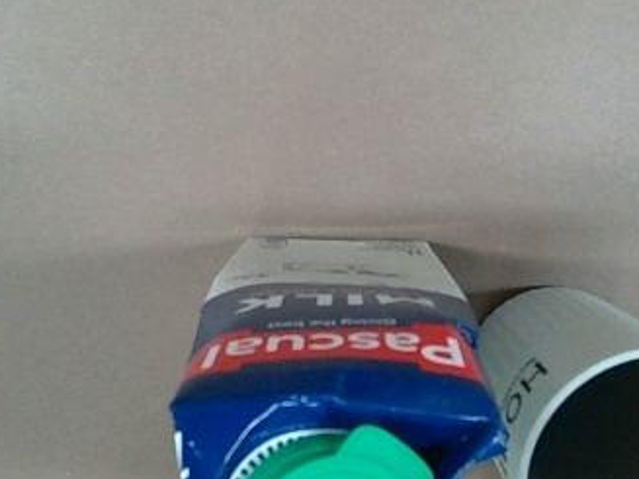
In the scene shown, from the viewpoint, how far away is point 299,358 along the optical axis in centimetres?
14.0

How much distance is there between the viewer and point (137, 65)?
0.969 feet

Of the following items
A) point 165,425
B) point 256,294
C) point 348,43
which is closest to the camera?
point 256,294

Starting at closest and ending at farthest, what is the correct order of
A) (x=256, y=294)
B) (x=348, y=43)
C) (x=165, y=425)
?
(x=256, y=294)
(x=348, y=43)
(x=165, y=425)

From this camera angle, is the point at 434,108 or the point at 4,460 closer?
the point at 434,108

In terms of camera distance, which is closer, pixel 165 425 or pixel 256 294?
pixel 256 294

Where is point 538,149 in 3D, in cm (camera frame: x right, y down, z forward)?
(9.0, -3.7, 30.4)

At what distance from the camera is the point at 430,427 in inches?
4.92

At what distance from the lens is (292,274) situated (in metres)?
0.21

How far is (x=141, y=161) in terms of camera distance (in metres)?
0.30

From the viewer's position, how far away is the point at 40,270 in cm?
30.8

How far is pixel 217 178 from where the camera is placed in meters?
0.30

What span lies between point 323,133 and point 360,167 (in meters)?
0.02

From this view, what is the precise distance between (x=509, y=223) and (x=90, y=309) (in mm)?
173

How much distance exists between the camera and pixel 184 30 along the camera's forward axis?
0.963 ft

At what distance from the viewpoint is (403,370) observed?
0.14 m

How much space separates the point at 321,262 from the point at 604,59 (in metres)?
0.15

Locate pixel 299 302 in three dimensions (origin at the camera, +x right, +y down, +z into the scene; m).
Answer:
(-0.004, 0.014, 0.177)

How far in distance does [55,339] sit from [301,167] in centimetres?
12.1

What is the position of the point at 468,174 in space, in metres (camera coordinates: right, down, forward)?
(0.061, -0.026, 0.305)

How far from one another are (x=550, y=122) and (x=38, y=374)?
0.23 meters

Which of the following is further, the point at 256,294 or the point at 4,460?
the point at 4,460

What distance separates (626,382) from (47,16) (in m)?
0.26
